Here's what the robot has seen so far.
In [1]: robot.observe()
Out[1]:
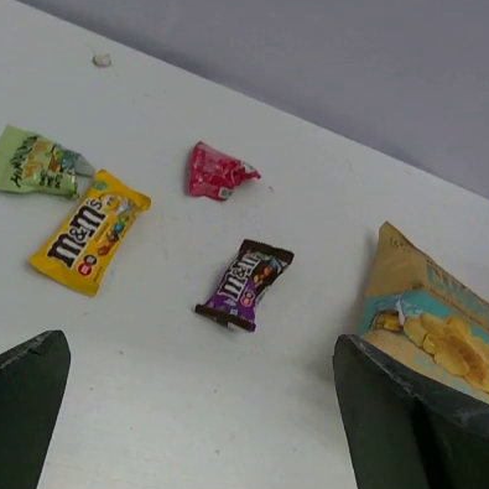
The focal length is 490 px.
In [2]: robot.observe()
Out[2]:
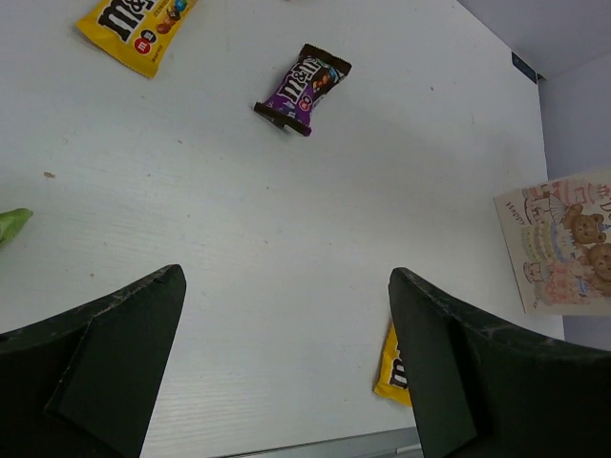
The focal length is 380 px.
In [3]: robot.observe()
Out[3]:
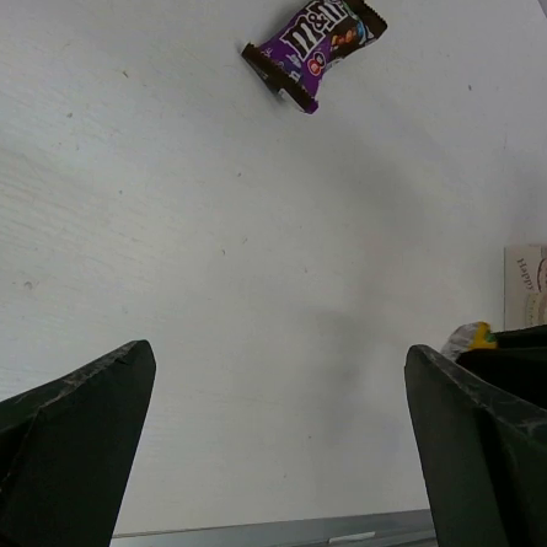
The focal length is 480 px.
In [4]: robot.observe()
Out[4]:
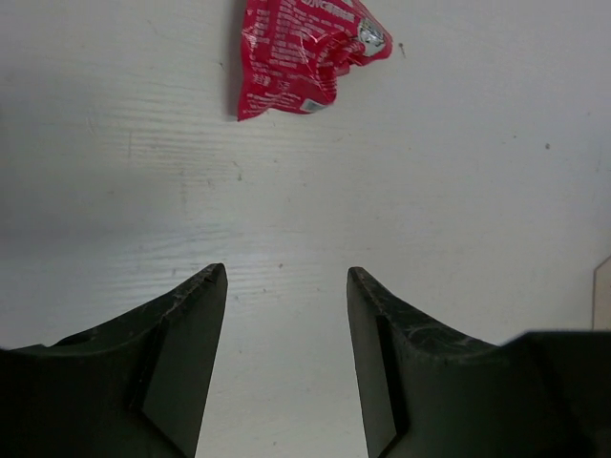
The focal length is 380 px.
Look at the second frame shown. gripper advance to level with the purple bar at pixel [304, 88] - 0.284 m.
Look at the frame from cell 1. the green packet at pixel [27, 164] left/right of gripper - Left.
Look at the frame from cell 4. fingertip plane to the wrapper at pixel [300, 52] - 0.107 m.
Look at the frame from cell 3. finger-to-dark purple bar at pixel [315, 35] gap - 0.281 m.
